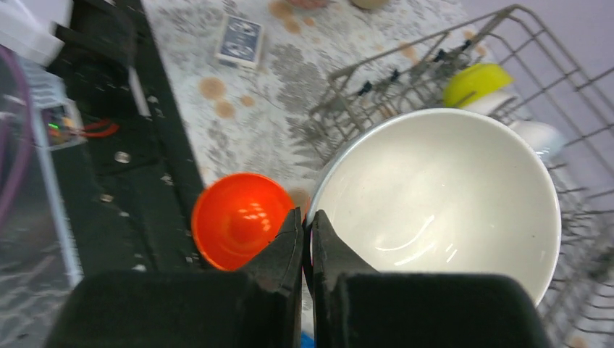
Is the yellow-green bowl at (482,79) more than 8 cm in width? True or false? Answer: False
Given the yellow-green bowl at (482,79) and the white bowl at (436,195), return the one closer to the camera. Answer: white bowl
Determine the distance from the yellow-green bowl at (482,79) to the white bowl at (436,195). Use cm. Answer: 40
